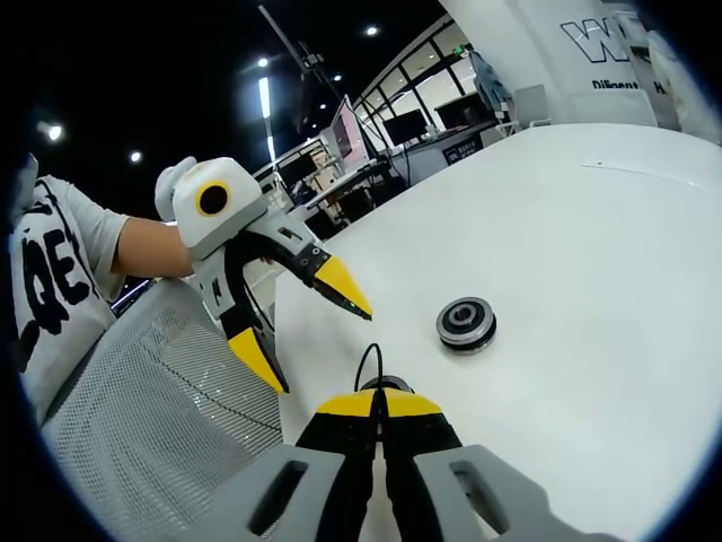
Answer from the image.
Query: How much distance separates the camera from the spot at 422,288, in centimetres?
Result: 23.9 cm.
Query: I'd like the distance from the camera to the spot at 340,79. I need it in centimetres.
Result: 300.4 cm.
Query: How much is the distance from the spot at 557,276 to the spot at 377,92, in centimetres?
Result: 500.6 cm.
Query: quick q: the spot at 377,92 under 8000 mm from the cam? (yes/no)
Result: Yes.
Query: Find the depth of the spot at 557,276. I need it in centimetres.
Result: 15.1 cm.
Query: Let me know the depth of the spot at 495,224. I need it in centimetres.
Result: 26.7 cm.
